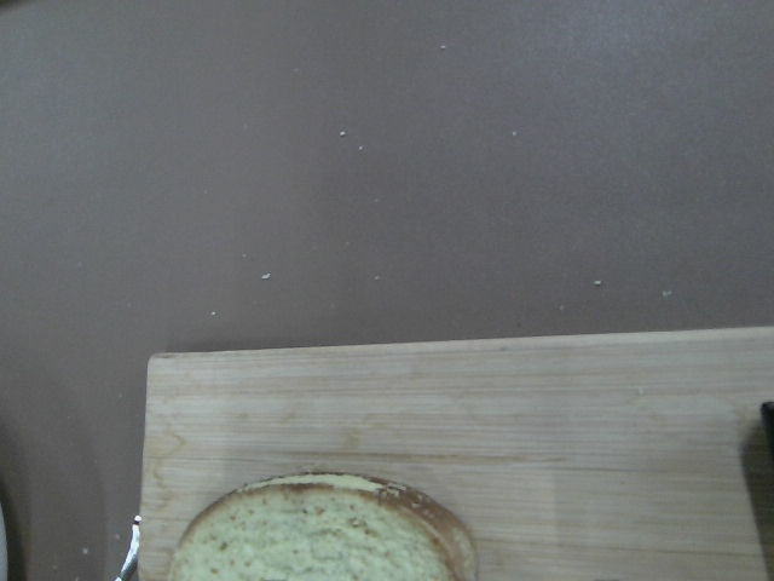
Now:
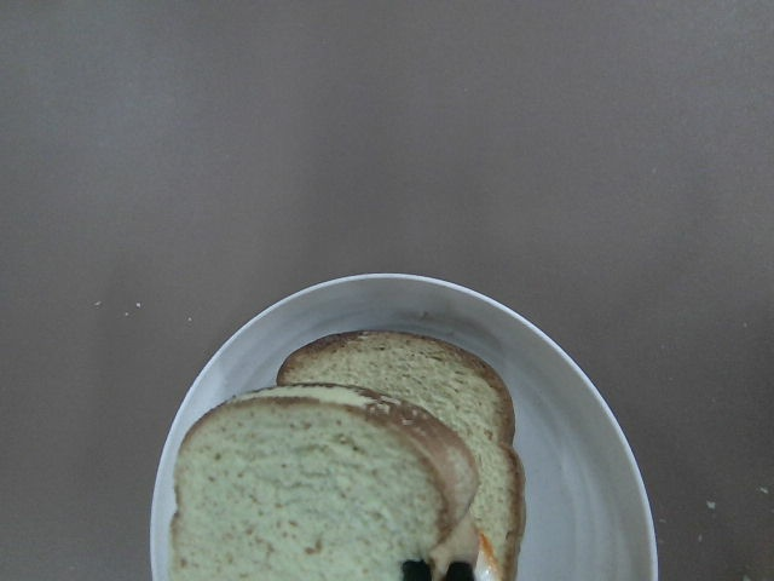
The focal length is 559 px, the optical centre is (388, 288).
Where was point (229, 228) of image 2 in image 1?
out of view
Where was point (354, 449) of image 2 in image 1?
moved
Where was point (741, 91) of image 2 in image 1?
[139, 191]
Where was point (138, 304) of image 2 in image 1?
out of view
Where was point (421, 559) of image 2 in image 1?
out of view
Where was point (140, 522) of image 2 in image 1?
out of view
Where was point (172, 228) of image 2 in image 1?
out of view
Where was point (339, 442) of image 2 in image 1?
moved
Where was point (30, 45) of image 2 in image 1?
out of view
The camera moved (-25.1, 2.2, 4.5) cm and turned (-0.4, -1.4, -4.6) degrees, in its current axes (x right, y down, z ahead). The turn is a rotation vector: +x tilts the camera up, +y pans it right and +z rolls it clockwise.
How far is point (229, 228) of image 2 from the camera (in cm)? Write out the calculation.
In image 1: out of view, so can't triangulate
Depth ~ 28.7 cm
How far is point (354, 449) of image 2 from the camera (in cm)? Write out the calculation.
In image 1: it moved, so can't triangulate
Depth ~ 14.6 cm
